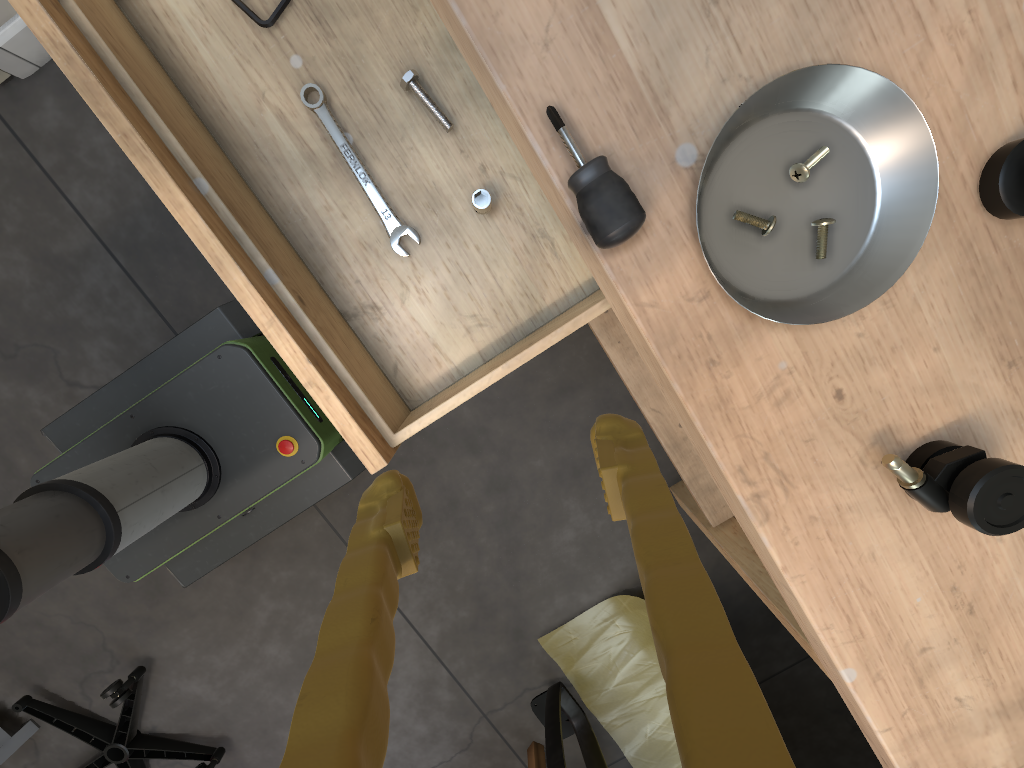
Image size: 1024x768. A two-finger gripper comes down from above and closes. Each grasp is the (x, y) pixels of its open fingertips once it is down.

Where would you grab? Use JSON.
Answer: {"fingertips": [[789, 239], [836, 239]]}

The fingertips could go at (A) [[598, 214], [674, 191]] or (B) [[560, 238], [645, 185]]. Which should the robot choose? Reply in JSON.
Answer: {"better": "B", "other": "finger_hits_object"}

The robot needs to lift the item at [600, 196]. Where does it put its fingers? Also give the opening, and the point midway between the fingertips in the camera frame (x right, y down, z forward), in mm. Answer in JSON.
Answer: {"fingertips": [[563, 229], [637, 185]], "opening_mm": 54, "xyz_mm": [57, -113, 284]}

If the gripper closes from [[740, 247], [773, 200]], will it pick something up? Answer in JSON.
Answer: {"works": true}

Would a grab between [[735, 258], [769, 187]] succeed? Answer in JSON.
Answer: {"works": true}

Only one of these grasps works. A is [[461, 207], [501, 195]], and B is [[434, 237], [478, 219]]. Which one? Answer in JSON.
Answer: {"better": "A", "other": "finger_hits_object"}

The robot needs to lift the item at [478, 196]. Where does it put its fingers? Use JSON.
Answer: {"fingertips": [[462, 207], [502, 200]]}

